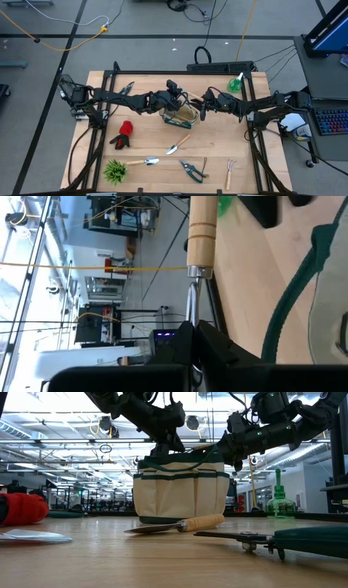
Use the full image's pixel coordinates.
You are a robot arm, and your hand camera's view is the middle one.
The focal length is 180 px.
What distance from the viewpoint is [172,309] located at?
301.9 cm

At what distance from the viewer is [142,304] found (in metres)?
5.025

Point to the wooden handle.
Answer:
(202,234)

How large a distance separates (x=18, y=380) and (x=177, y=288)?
3882 millimetres

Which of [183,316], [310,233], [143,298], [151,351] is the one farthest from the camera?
[143,298]

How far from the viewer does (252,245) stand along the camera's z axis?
32.8 centimetres

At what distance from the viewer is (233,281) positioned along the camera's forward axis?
0.373 metres

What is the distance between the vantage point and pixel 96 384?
36 mm

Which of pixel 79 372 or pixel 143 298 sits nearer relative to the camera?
pixel 79 372

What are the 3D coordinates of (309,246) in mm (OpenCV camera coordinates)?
(179, -65, 234)

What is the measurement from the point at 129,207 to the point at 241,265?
4.578 meters

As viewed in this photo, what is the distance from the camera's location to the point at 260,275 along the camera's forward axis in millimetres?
307

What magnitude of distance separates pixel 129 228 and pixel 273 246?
494.6 centimetres

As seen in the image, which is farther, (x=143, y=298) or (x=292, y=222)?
(x=143, y=298)

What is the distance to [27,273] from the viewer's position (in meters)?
3.811

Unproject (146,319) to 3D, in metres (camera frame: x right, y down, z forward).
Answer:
(-0.616, 0.510, 3.822)

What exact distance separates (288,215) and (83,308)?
9.671 ft

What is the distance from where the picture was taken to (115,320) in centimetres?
277.2
